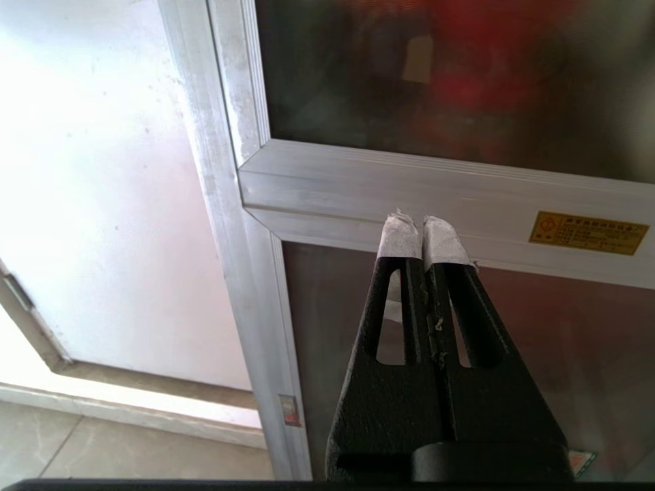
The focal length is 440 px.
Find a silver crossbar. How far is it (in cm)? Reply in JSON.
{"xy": [489, 205], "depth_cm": 36.8}
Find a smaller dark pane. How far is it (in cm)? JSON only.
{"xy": [591, 369], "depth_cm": 48.2}
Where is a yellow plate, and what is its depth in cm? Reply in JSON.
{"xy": [588, 232], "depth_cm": 36.8}
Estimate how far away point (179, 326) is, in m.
0.92
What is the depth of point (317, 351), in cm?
52.9
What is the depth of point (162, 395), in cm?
106.8
